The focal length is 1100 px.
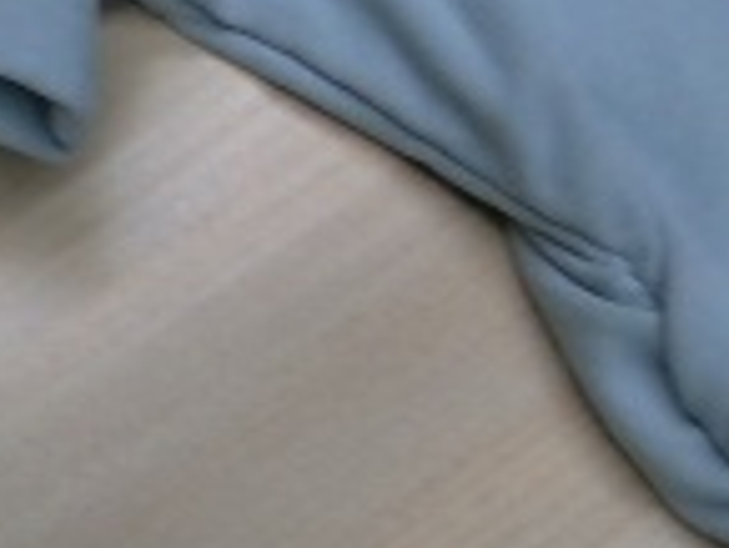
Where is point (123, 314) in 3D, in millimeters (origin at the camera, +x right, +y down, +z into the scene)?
(-31, 5, 137)

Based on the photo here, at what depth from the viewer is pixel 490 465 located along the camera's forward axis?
136 millimetres

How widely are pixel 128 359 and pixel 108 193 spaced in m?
0.024

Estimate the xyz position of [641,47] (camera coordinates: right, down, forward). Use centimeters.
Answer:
(3.8, -3.1, 16.5)

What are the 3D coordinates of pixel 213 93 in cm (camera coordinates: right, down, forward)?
(-2.1, -2.5, 15.5)

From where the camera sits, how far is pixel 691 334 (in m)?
0.135

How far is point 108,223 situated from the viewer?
0.468 ft

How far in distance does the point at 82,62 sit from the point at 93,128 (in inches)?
0.58

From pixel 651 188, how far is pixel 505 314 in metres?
0.024

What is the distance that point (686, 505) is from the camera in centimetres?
13.4

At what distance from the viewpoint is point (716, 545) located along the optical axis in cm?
13.6

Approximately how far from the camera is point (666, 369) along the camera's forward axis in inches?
5.38

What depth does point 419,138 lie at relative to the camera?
151mm

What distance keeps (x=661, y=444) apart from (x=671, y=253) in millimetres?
24

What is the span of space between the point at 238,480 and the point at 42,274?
0.122 ft

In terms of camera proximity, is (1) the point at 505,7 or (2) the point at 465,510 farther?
(1) the point at 505,7

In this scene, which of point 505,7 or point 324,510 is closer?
point 324,510

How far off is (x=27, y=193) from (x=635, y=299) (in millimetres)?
79

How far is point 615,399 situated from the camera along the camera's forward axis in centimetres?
13.7

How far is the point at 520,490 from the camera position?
0.442ft
